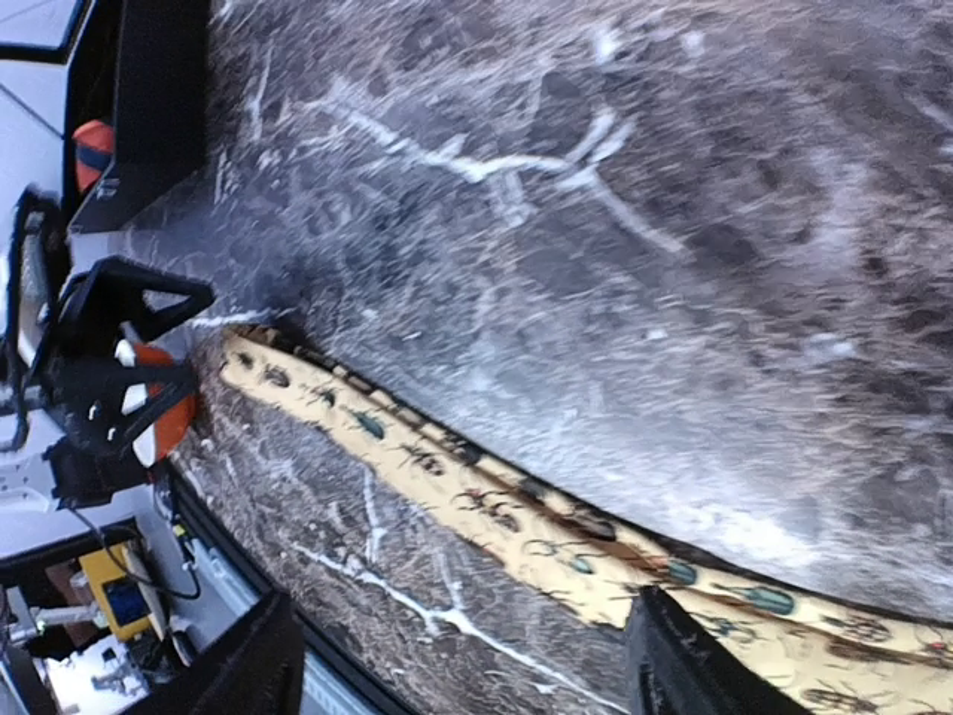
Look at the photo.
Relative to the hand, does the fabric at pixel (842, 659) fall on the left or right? right
